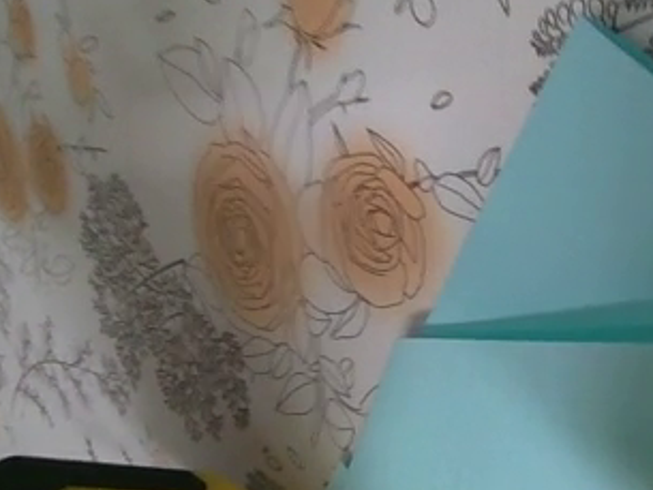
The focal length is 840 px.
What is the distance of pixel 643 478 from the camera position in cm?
9.8

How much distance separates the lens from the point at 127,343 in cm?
23.5

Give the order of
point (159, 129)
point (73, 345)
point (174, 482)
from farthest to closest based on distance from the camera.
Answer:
point (73, 345) > point (159, 129) > point (174, 482)

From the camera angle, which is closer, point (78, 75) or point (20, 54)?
point (78, 75)

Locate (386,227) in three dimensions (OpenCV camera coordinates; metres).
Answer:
(0.010, -0.003, 0.135)

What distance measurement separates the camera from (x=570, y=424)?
0.349 ft

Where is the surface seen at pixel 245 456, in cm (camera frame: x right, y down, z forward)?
(-1.8, 4.8, 19.4)

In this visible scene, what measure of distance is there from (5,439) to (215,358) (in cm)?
21.1

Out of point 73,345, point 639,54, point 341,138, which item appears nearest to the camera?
point 639,54

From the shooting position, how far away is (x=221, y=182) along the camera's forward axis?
174mm

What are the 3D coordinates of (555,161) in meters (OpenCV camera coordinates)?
(0.029, -0.011, 0.104)

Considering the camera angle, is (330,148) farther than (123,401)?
No

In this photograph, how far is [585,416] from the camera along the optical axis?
0.341ft

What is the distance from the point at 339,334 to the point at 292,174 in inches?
1.18

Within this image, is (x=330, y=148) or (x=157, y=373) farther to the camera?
(x=157, y=373)

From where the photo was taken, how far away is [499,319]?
11.7cm

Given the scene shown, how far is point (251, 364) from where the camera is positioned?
181 millimetres

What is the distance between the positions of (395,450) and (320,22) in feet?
0.241

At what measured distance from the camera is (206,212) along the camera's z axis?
18.2 cm

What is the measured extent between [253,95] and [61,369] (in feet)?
0.532

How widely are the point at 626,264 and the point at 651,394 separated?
0.052ft

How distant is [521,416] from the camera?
0.378ft

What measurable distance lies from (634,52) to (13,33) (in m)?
0.206
